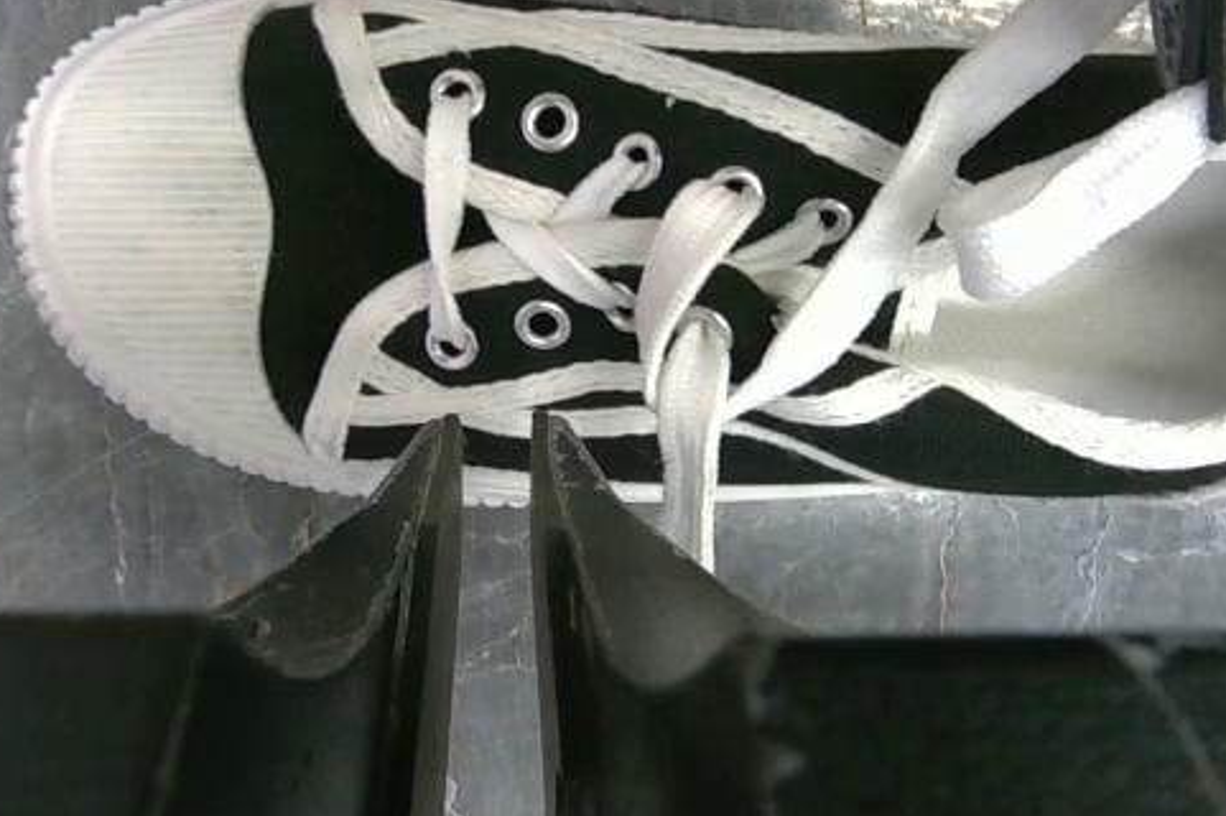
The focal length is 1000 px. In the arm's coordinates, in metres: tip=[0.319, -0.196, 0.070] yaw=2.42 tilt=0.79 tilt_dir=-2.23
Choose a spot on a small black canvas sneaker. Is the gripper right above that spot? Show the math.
Small black canvas sneaker: pixel (330, 215)
Going straight down, the gripper lands at: (502, 417)
Offset right in the image: about -0.028 m
Offset up in the image: about 0.033 m
Image right, in the arm's axes = (cos(yaw), sin(yaw)) = (cos(2.42), sin(2.42)) = (-0.751, 0.661)
Image up, in the arm's axes = (-sin(yaw), cos(yaw)) = (-0.661, -0.751)
Move = offset right * image right + offset up * image up = -0.028 * (-0.751, 0.661) + 0.033 * (-0.661, -0.751) = (-0.001, -0.043) m
New position = tip + move = (0.319, -0.196) + (-0.001, -0.043) = (0.318, -0.239) m
Distance to move = sqrt((-0.001)^2 + (-0.043)^2) = 0.043 m
Lined up (within 0.02 m)? 0.043 >= 0.02, so no
